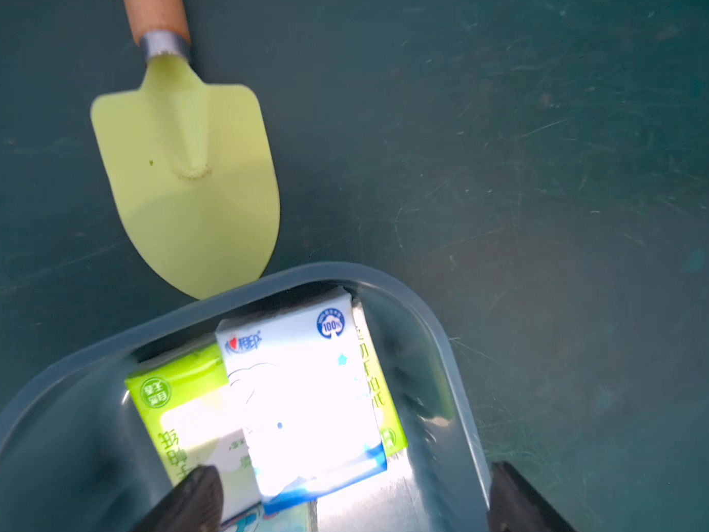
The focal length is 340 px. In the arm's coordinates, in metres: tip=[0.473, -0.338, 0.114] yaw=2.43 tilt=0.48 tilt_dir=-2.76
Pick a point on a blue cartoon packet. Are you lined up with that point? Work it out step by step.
Blue cartoon packet: at (298, 390)
Going straight down, the gripper lands at: (332, 402)
Offset right in the image ≈ -0.013 m
Offset up in the image ≈ 0.006 m
Image right, in the arm's axes = (cos(yaw), sin(yaw)) = (cos(2.43), sin(2.43)) = (-0.757, 0.653)
Image up, in the arm's axes = (-sin(yaw), cos(yaw)) = (-0.653, -0.757)
Move = offset right × image right + offset up × image up = -0.013 × (-0.757, 0.653) + 0.006 × (-0.653, -0.757) = (0.006, -0.013) m
New position = tip + move = (0.473, -0.338) + (0.006, -0.013) = (0.479, -0.351) m
Distance to move = √(0.006² + (-0.013)²) = 0.014 m
Lined up (within 0.02 m)? 0.014 < 0.02, so yes
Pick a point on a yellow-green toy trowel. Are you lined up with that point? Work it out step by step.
Yellow-green toy trowel: at (179, 131)
Going straight down, the gripper lands at: (332, 402)
Offset right in the image ≈ -0.061 m
Offset up in the image ≈ 0.104 m
Image right, in the arm's axes = (cos(yaw), sin(yaw)) = (cos(2.43), sin(2.43)) = (-0.757, 0.653)
Image up, in the arm's axes = (-sin(yaw), cos(yaw)) = (-0.653, -0.757)
Move = offset right × image right + offset up × image up = -0.061 × (-0.757, 0.653) + 0.104 × (-0.653, -0.757) = (-0.022, -0.119) m
New position = tip + move = (0.473, -0.338) + (-0.022, -0.119) = (0.451, -0.457) m
Distance to move = √((-0.022)² + (-0.119)²) = 0.121 m
Lined up (within 0.02 m)? 0.121 ≥ 0.02, so no
